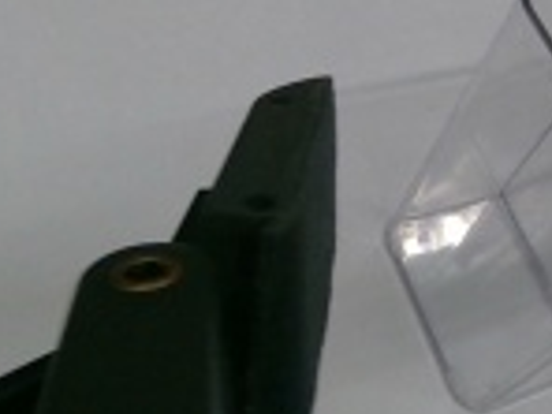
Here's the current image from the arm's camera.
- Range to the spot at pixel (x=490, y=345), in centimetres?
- Somewhere near 20.6 cm.
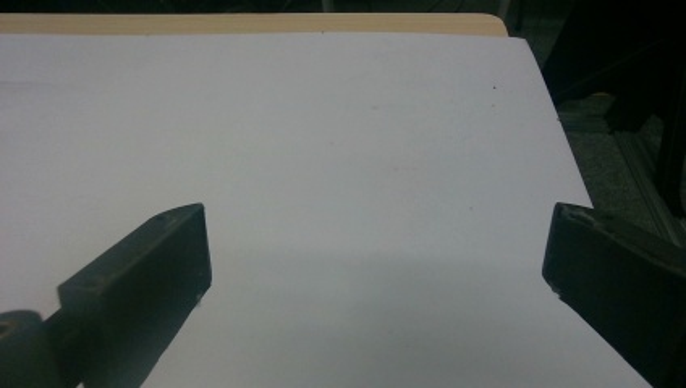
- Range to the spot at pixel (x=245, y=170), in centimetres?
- Somewhere near 24.8 cm.
